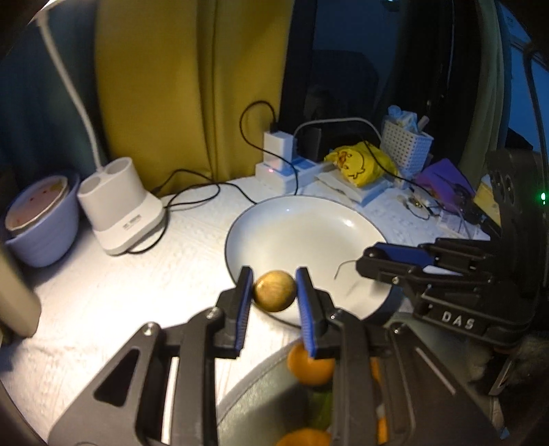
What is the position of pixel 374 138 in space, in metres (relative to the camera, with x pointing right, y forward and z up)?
(0.253, 0.450, 0.209)

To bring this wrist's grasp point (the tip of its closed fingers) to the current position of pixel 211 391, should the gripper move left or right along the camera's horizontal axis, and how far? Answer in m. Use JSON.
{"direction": "left", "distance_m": 0.017}

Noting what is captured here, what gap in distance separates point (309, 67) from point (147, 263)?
42.5 cm

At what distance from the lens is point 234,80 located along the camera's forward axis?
0.777ft

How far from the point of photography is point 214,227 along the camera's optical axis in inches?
10.14

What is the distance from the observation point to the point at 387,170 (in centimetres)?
33.1

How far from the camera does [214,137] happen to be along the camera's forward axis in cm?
29.2

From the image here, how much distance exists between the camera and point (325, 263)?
22.1 centimetres

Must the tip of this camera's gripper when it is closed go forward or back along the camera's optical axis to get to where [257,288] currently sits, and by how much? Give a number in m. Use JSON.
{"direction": "back", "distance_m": 0.028}

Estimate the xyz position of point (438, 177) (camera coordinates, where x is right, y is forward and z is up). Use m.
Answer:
(0.373, 0.359, 0.101)

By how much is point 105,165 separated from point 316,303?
11.84 inches

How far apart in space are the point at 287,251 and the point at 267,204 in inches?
2.49

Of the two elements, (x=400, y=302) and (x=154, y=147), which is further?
(x=154, y=147)

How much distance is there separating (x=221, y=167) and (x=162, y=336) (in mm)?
302

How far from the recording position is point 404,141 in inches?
14.11

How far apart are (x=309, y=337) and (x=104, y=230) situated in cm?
27.6

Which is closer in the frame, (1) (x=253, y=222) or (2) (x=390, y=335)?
(2) (x=390, y=335)

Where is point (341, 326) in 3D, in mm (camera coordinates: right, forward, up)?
(25, 68, -38)

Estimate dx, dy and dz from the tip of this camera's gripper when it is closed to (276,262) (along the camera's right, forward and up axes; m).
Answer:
(0.004, 0.087, -0.007)

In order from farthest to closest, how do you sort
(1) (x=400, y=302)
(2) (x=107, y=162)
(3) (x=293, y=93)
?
(3) (x=293, y=93)
(2) (x=107, y=162)
(1) (x=400, y=302)

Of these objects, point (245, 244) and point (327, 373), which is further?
point (245, 244)

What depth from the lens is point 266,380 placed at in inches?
5.01

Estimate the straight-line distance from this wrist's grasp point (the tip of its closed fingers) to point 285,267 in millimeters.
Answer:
84

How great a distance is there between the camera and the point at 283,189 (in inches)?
12.60

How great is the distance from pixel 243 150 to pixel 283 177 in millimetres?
80

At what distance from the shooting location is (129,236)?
8.13 inches

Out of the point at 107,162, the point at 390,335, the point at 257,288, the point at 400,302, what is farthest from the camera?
the point at 107,162
